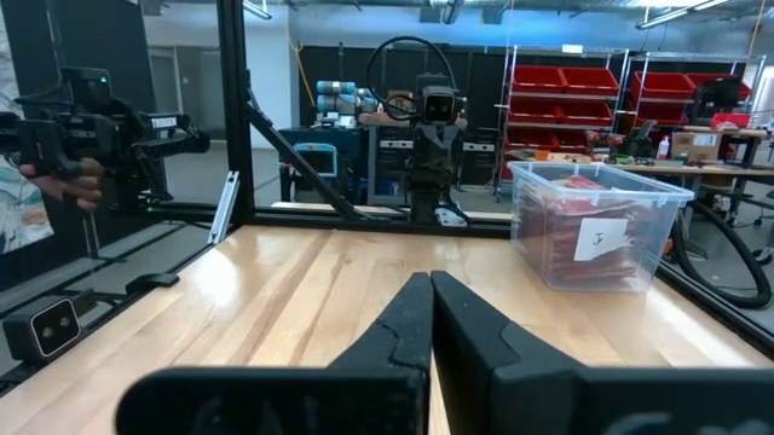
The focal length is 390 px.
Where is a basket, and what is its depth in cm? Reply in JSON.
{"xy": [646, 218], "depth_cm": 50.0}
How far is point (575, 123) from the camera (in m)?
4.177
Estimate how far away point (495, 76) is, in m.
4.419
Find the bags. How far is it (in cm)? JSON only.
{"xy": [566, 232], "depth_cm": 51.7}
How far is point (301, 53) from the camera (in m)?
4.615
